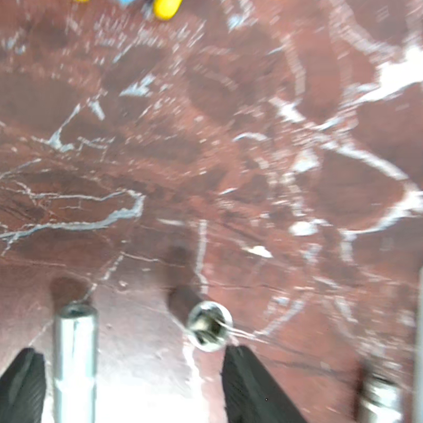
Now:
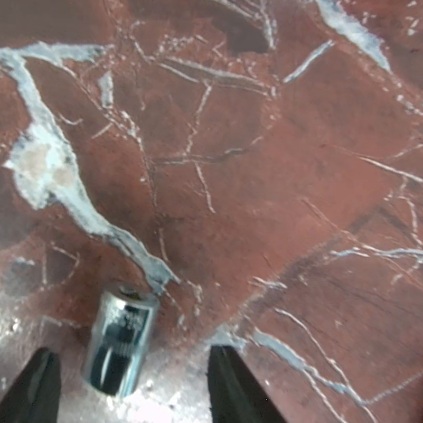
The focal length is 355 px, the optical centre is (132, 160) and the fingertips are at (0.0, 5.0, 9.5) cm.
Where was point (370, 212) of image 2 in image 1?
out of view
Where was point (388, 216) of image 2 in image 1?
out of view
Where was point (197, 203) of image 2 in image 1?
out of view
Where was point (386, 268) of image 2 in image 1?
out of view
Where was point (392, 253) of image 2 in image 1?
out of view
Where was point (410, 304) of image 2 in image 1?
[13, 280]
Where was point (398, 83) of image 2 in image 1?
out of view
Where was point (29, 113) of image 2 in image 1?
out of view
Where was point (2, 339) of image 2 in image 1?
out of view
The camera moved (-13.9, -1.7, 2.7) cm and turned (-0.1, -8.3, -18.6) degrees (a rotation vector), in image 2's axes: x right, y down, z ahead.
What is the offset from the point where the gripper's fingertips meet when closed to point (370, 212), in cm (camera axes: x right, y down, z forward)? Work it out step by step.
Match in image 1: out of view, so can't triangulate
Depth ≈ 12.4 cm
Right of the camera = (x − centre x) × depth ÷ focal length = (370 − 132) × 12.4 ÷ 355 = 8.3 cm
Down from the camera = (y − centre y) × depth ÷ focal length = (212 − 160) × 12.4 ÷ 355 = 1.8 cm
From the fingertips = (right, down, depth) − fingertips = (8.3, 1.8, 12.4) − (0.0, 5.0, 9.5) = (8.3, -3.2, 2.9) cm
Between the fingers? no
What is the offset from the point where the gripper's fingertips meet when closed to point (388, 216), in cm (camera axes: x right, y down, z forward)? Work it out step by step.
Match in image 1: out of view, so can't triangulate
Depth ≈ 12.5 cm
Right of the camera = (x − centre x) × depth ÷ focal length = (388 − 132) × 12.5 ÷ 355 = 9.0 cm
Down from the camera = (y − centre y) × depth ÷ focal length = (216 − 160) × 12.5 ÷ 355 = 2.0 cm
From the fingertips = (right, down, depth) − fingertips = (9.0, 2.0, 12.5) − (0.0, 5.0, 9.5) = (9.0, -3.0, 3.0) cm
Between the fingers? no
